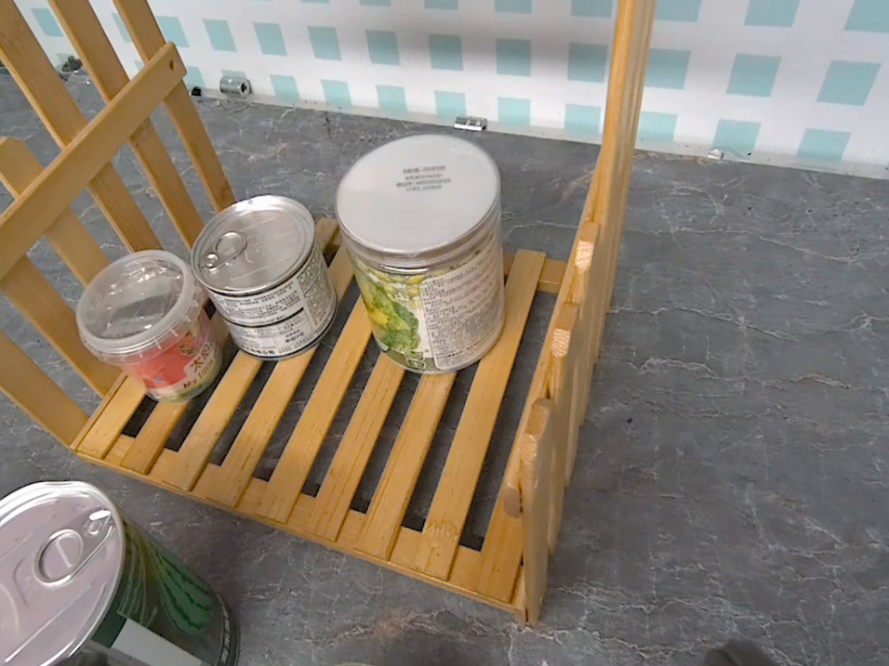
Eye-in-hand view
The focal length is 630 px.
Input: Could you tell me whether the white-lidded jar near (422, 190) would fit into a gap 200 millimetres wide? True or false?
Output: true
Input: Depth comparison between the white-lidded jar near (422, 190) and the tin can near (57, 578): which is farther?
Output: the white-lidded jar
